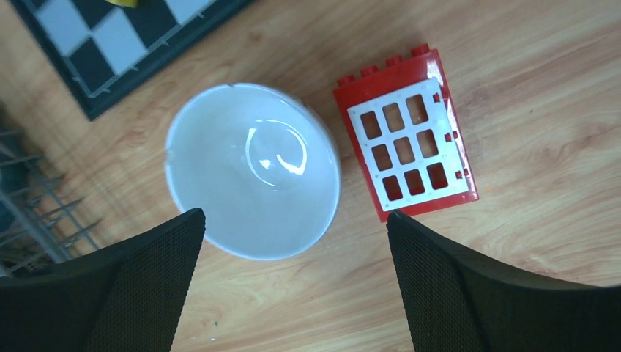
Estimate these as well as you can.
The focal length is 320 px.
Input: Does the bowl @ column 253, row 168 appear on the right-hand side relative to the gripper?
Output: no
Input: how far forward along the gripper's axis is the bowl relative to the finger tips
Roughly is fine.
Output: 9cm
